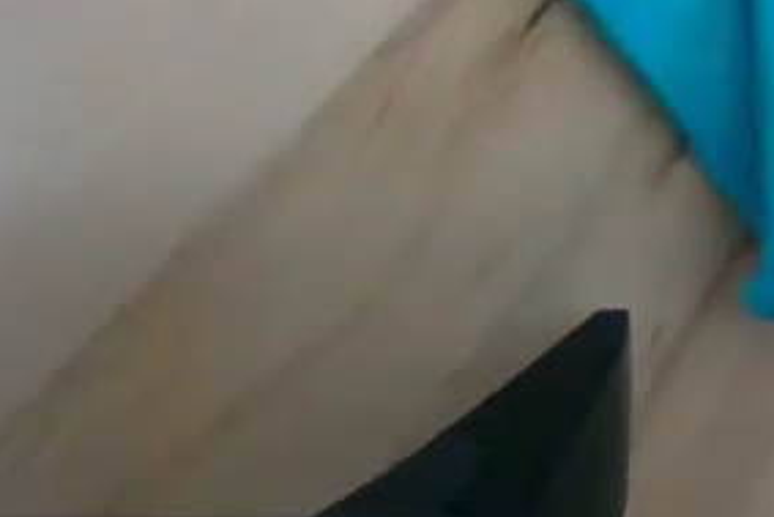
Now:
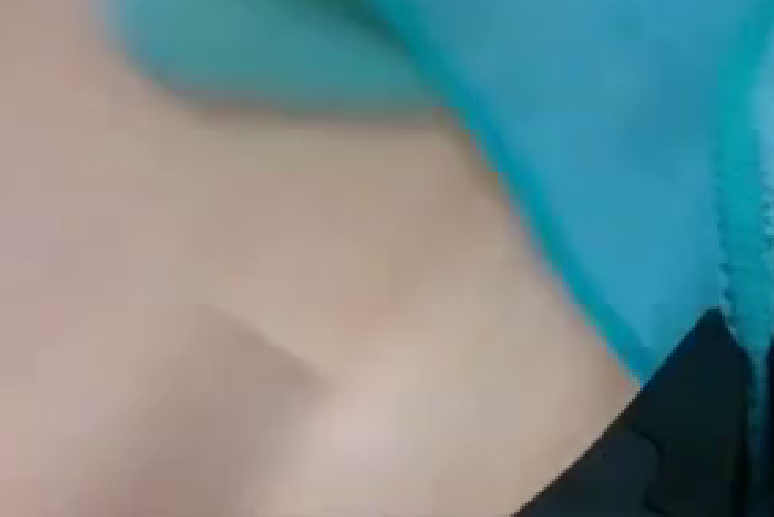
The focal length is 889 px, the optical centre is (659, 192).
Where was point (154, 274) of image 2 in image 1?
out of view
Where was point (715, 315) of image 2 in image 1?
on the gripper
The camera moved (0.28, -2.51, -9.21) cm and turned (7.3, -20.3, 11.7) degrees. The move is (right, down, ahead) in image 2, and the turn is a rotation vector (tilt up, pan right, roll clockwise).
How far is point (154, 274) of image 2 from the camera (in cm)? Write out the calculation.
In image 1: out of view, so can't triangulate
Estimated depth ≈ 18.0 cm
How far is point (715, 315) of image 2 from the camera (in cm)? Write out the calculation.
In image 1: it moves with the camera, so can't triangulate
Estimated depth ≈ 10.3 cm
